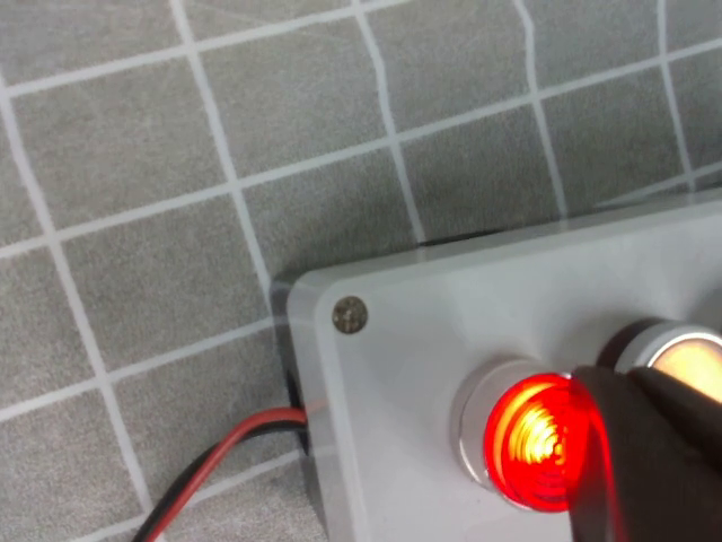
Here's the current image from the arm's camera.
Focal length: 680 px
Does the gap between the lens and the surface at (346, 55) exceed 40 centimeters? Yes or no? No.
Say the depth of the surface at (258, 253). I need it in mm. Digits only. 182
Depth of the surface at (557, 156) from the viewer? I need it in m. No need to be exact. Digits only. 0.20
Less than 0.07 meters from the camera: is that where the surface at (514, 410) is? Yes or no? No.
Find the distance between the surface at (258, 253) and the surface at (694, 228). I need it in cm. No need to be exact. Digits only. 10
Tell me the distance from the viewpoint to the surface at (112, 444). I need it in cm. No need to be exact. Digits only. 18
